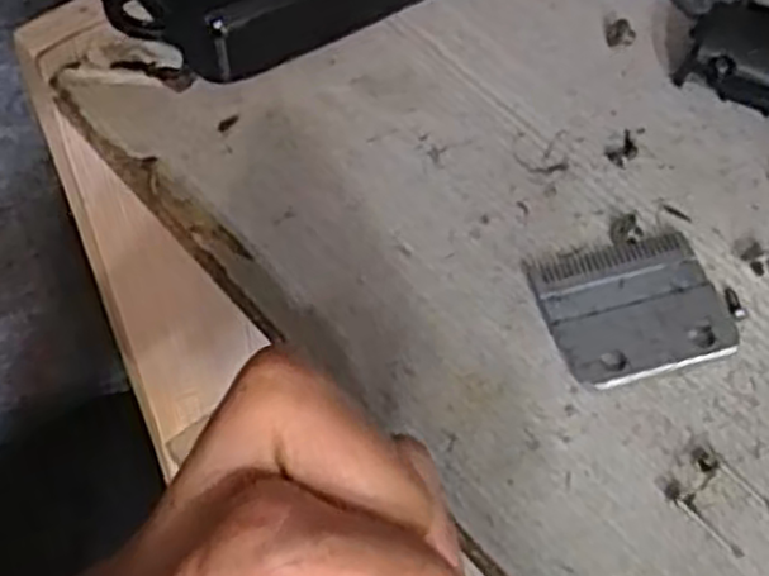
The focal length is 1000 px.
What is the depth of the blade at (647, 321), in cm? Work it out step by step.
Opposite edges: (557, 349), (736, 300)
Real span ≈ 4.9 cm
Span in pixels = √((736 − 557)² + (349 − 300)²) = 186 px
Depth = focal length × real span ÷ span in pixels = 1000 × 4.9 ÷ 186 = 26.3 cm
